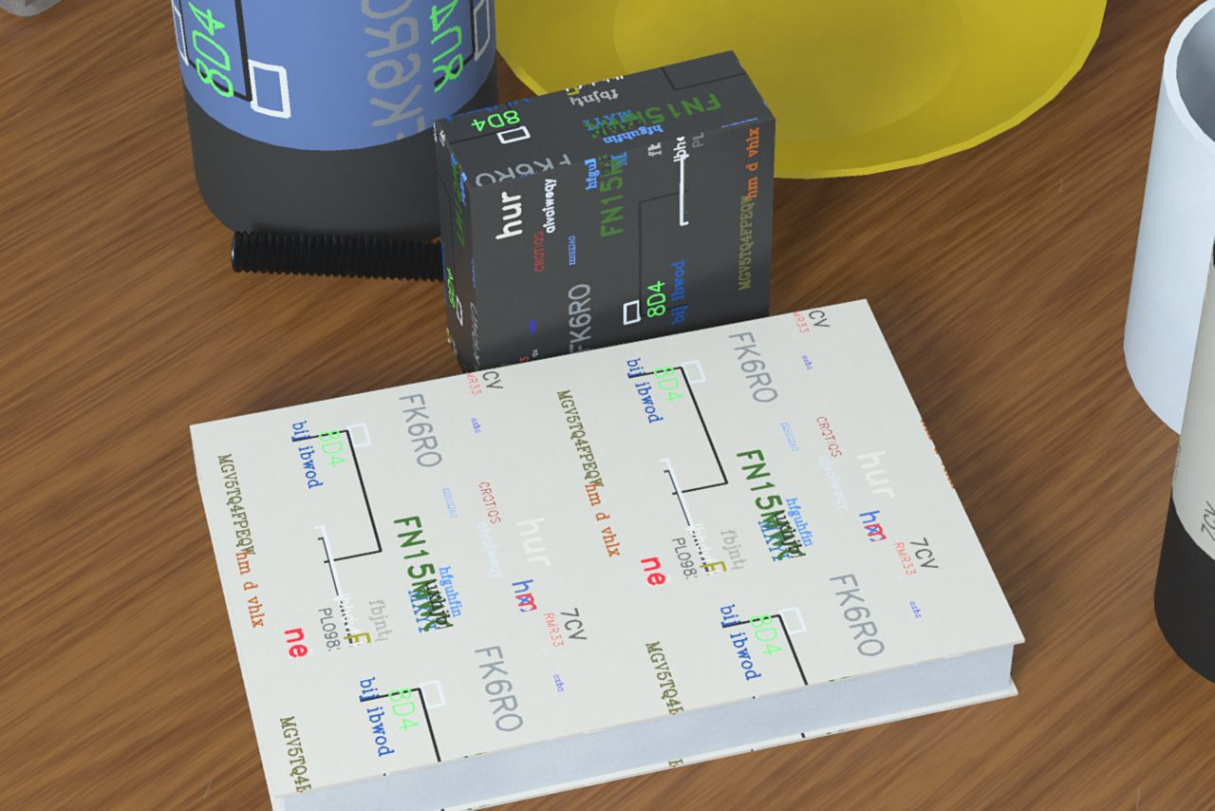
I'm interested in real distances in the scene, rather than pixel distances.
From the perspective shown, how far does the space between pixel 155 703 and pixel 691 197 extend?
0.18 metres

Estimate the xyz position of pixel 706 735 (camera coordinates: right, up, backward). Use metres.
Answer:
(0.023, -0.078, -0.729)

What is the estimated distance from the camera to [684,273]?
2.643 ft

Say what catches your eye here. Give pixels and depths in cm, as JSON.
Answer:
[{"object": "box", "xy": [607, 214], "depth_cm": 78.1}]

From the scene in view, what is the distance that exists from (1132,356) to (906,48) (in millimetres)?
144

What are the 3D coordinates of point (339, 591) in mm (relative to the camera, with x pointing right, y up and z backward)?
(-65, -45, -745)

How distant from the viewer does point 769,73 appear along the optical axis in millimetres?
909

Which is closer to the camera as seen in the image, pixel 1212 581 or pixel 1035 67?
pixel 1212 581

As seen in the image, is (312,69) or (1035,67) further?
(1035,67)

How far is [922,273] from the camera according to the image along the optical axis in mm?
853

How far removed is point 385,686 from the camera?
2.374 feet

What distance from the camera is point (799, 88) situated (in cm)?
90.4

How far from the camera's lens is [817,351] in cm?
80.2

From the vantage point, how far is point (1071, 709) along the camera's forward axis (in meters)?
0.74

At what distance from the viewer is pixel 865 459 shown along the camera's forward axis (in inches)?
30.48

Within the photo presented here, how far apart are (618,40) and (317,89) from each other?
0.440 feet

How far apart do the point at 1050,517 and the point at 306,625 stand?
193mm

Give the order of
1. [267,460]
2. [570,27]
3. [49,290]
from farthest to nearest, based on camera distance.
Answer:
[570,27], [49,290], [267,460]
